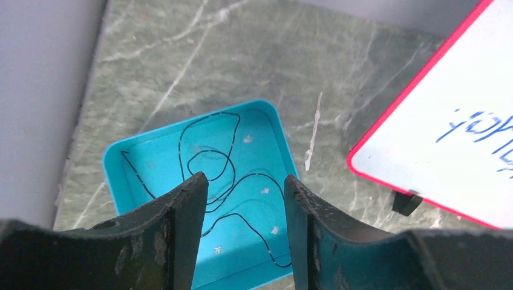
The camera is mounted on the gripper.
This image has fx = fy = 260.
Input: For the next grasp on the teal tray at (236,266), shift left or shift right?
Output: left
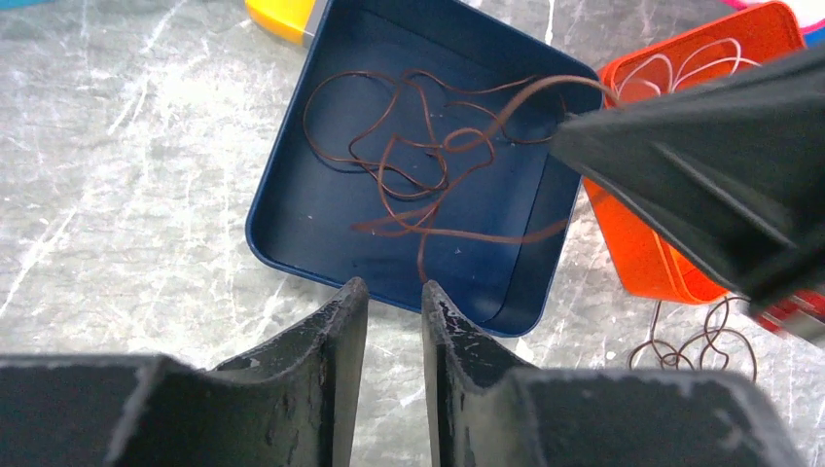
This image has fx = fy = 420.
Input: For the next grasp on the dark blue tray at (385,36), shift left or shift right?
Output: left
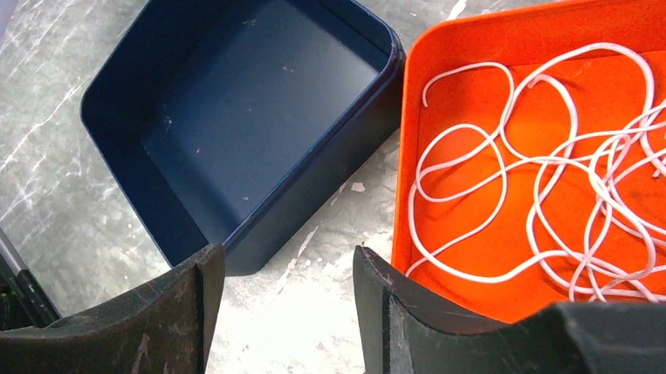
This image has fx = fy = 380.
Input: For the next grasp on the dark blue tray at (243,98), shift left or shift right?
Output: left
